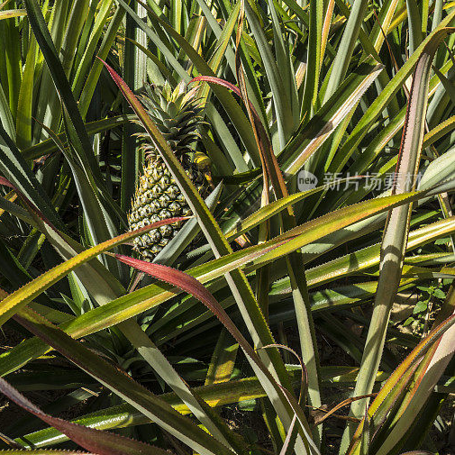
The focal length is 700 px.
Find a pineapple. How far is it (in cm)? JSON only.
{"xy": [155, 170], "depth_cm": 118.2}
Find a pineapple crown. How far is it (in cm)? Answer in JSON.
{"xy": [173, 118], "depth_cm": 115.9}
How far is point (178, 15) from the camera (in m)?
1.729
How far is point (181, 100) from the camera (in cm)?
117.1
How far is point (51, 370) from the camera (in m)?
1.206
